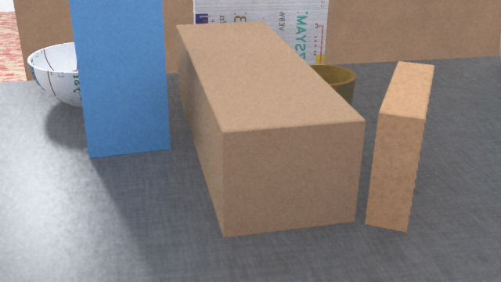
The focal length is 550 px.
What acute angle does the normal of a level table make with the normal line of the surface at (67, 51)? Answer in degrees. ~81 deg
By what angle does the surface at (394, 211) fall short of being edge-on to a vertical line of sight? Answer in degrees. ~0 deg
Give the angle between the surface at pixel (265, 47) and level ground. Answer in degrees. ~0 deg
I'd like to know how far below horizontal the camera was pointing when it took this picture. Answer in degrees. ~26 deg
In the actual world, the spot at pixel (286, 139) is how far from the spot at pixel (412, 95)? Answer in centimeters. ~8 centimetres
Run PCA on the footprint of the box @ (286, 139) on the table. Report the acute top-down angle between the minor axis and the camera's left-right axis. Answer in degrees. ~13 deg
